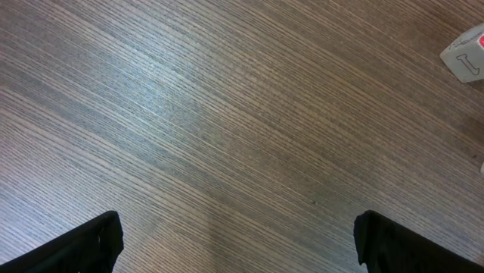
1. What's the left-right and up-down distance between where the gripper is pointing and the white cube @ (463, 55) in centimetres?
right 16.0 cm and up 4.8 cm
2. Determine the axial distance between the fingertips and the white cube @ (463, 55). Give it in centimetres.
11.4 cm
